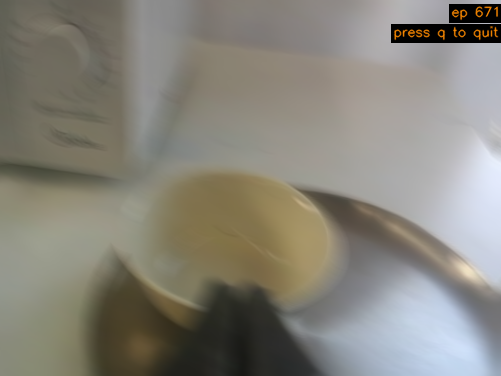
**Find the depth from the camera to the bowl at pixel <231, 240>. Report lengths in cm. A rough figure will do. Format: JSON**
{"estimate_cm": 36}

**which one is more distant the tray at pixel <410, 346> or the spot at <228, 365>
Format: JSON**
{"estimate": "tray at pixel <410, 346>"}

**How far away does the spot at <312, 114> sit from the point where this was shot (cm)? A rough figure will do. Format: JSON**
{"estimate_cm": 56}

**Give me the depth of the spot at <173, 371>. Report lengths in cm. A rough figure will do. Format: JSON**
{"estimate_cm": 8}

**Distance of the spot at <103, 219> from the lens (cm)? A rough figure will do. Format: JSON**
{"estimate_cm": 38}

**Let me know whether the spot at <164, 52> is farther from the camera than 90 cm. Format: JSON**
{"estimate": false}

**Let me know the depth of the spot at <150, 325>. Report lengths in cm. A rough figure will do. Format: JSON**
{"estimate_cm": 30}

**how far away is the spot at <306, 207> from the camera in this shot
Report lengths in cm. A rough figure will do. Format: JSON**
{"estimate_cm": 33}

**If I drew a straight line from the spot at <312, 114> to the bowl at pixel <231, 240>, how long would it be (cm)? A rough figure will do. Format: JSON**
{"estimate_cm": 25}

